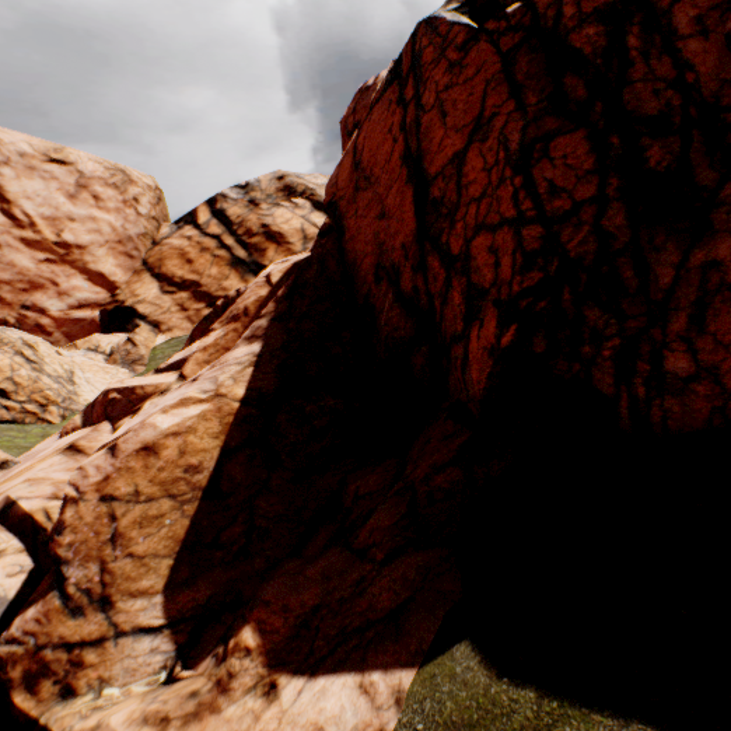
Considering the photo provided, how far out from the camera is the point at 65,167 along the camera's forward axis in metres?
35.8

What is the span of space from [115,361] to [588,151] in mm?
29650

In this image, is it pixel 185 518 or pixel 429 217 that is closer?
pixel 185 518

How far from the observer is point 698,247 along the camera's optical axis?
7959 mm

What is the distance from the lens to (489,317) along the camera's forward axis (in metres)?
9.26

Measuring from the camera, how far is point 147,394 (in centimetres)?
1746

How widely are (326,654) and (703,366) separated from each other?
7.79 meters

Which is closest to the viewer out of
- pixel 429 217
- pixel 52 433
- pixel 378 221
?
pixel 429 217

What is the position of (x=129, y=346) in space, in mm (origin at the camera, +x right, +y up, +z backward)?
(-15968, 1256, -31478)

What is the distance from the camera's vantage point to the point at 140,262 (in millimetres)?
38237

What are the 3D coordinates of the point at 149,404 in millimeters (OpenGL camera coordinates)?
(-7777, -1407, -16624)

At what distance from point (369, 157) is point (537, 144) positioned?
6.43 metres

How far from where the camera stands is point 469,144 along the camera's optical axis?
1029cm

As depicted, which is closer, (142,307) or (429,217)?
(429,217)

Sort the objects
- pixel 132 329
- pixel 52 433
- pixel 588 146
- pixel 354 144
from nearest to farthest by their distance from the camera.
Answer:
pixel 588 146 → pixel 354 144 → pixel 52 433 → pixel 132 329

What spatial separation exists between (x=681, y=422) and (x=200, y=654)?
9.86 meters

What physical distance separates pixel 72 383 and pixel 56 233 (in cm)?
1489

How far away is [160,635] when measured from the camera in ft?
30.6

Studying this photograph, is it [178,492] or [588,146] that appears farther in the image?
[178,492]

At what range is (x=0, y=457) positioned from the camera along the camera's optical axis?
17.0 m

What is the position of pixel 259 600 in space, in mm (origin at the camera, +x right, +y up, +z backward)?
(-1960, -4392, -8381)

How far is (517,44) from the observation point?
9.93m

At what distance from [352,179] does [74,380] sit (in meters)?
20.7
